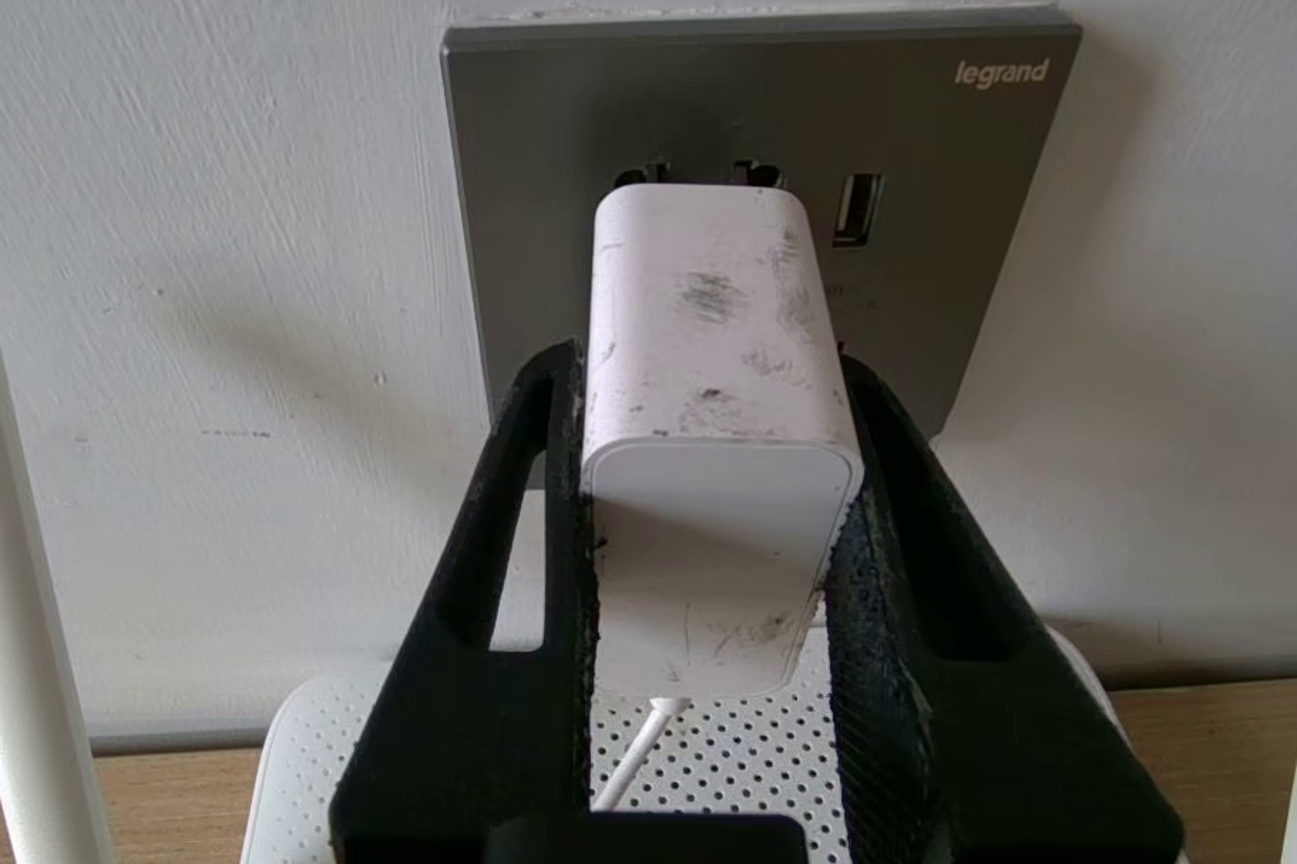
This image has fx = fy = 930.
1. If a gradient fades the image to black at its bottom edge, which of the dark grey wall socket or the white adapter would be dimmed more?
The white adapter.
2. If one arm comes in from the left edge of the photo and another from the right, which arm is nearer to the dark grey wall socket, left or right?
Right.
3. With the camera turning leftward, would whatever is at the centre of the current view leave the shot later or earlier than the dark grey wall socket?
Later.
